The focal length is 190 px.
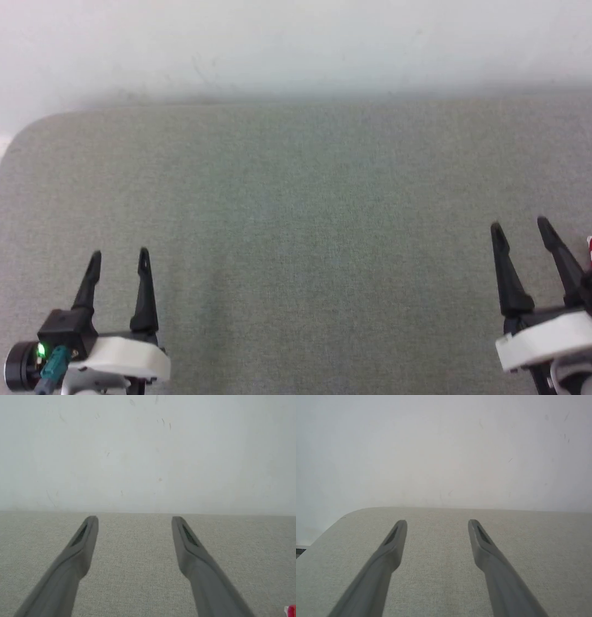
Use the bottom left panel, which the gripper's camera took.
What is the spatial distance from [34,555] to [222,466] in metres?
0.51

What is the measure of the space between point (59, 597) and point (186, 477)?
0.53 meters

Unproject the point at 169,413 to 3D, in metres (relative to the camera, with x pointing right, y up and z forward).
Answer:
(0.055, 0.235, 0.467)

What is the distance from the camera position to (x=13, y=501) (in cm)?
67.1

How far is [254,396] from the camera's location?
434 mm

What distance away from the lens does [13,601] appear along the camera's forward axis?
0.815ft

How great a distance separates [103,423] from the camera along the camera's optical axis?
0.49m

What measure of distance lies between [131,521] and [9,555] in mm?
246

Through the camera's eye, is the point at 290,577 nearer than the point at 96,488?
Yes

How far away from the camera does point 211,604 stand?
65 mm

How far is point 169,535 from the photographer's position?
38.2 cm

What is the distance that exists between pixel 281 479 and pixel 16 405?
0.78 m

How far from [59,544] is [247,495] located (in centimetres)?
53.1

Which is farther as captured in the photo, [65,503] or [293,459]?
[65,503]

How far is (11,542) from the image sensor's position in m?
0.36

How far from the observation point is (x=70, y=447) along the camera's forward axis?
53.6 cm

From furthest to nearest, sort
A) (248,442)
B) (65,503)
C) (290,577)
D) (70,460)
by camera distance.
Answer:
1. (65,503)
2. (70,460)
3. (248,442)
4. (290,577)

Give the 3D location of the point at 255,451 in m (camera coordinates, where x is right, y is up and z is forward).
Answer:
(0.286, 0.145, 0.503)

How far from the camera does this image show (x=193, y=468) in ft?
1.78

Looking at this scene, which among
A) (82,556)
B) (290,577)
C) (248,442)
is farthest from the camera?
(248,442)

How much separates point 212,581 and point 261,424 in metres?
0.53

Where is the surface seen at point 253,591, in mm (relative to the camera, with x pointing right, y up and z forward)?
(146, -118, 268)
